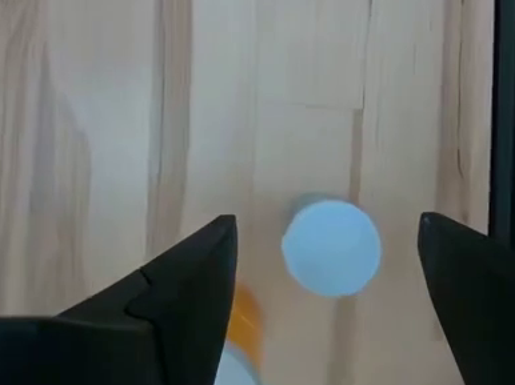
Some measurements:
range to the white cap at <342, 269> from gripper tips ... 1.9 cm
